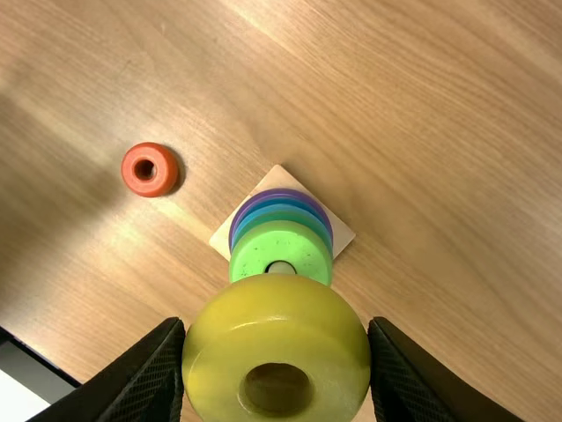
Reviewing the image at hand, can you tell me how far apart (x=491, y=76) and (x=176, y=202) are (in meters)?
0.275

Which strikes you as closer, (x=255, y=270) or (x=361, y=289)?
(x=255, y=270)

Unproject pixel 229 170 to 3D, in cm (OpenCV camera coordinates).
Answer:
(-4.3, -3.4, 28.3)

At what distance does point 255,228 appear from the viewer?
0.177m

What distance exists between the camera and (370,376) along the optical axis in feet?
0.306

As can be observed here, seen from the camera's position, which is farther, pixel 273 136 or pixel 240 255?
pixel 273 136

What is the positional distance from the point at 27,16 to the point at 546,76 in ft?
1.372

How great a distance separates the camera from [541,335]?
29.8 cm

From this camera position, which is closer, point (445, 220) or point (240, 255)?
point (240, 255)

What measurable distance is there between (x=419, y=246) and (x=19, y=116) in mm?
352

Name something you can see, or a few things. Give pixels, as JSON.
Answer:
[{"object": "yellow ring", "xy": [277, 321]}, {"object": "blue rings", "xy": [279, 202]}]

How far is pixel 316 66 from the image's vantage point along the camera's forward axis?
0.897 ft

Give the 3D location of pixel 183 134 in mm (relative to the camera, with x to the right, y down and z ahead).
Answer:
(-80, -63, 280)

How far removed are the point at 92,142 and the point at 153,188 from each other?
71mm

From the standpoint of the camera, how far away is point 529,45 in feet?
0.886

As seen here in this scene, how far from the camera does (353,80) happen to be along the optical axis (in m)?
0.274

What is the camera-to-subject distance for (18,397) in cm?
31.4

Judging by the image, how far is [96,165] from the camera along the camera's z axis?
28.3 cm
